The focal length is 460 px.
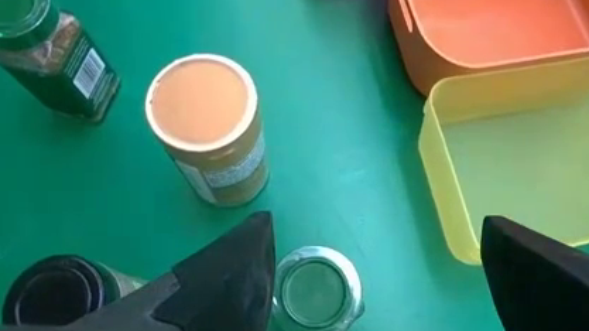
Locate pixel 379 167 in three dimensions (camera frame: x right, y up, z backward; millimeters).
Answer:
(66, -2, -353)

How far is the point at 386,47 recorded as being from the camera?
0.391 meters

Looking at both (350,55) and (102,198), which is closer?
(102,198)

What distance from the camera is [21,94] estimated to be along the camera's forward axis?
0.375 metres

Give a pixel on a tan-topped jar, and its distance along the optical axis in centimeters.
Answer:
(206, 126), 24.2 centimeters

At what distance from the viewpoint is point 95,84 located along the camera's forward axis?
0.342m

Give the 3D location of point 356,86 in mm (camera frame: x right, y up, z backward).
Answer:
(52, 65, -377)

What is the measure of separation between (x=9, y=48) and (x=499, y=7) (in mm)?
378

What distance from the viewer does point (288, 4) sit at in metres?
0.406

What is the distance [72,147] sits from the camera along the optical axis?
0.359 meters

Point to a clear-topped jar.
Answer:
(317, 296)

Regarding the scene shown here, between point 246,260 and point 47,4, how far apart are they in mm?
256

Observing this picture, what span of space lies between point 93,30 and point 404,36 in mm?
255

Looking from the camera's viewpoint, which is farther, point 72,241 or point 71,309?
point 72,241

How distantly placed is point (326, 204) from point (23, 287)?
0.192 meters

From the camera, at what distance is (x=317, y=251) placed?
22.5cm

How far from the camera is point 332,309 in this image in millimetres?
213

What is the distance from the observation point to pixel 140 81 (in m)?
0.379

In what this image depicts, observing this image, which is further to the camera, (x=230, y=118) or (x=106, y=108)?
(x=106, y=108)
